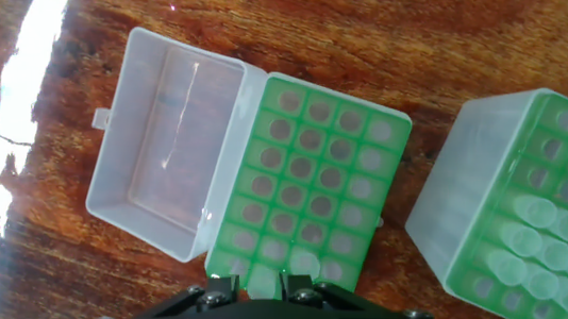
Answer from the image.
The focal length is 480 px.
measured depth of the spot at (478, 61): 38.3 centimeters.
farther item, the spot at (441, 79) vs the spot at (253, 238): The spot at (441, 79).
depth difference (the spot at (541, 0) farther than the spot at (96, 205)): 5.8 centimeters.
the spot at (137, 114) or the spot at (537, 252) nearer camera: The spot at (537, 252).
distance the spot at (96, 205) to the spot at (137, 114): 6.8 centimeters.
